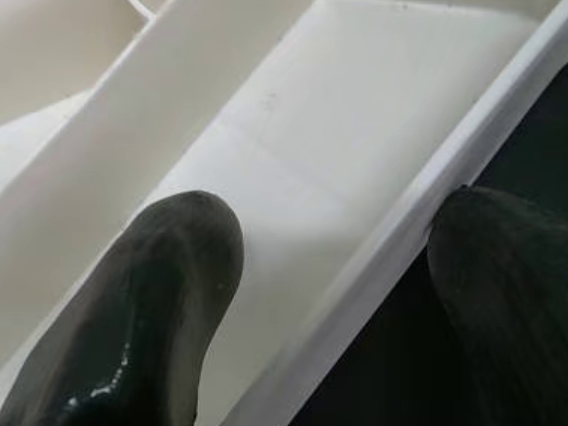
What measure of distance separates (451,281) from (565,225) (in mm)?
18

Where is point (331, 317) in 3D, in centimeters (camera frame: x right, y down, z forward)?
(0.7, 1.6, 9.6)

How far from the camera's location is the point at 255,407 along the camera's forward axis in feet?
0.283

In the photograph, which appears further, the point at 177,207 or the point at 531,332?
the point at 177,207

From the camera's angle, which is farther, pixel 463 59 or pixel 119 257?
pixel 463 59

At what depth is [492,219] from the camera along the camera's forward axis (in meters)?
0.079

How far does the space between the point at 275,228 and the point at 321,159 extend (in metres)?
0.019

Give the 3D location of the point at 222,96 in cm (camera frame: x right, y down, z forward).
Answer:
(-1.4, -2.7, 14.0)

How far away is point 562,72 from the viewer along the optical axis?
0.121 m

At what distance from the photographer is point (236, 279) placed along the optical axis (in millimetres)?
90

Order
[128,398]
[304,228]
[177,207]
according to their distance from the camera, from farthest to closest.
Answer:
[304,228], [177,207], [128,398]

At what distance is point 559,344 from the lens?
0.062 meters

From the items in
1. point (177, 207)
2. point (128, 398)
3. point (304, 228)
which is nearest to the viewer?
point (128, 398)

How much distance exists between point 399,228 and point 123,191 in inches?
2.59

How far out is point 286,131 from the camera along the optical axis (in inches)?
5.39

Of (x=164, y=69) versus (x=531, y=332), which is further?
(x=164, y=69)

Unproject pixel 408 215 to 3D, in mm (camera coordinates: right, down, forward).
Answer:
(18, 0, 91)

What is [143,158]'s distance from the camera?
132 mm

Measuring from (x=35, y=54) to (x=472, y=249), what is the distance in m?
0.111

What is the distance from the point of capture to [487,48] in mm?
131

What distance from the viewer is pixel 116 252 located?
7.6cm

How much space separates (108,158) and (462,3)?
0.284 ft
